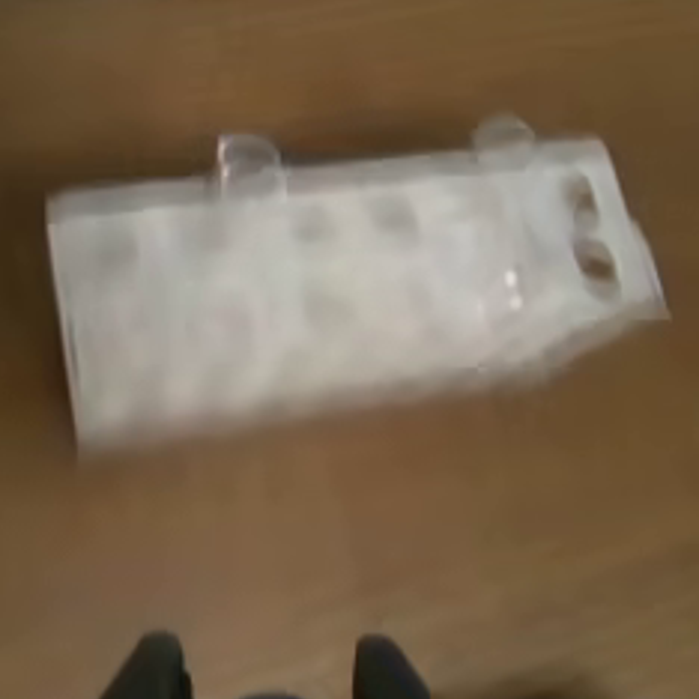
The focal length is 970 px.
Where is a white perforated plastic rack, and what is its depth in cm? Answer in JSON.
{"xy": [276, 291], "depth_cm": 27.5}
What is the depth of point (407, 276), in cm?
28.3
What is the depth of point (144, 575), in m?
0.332
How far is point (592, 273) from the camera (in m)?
0.296
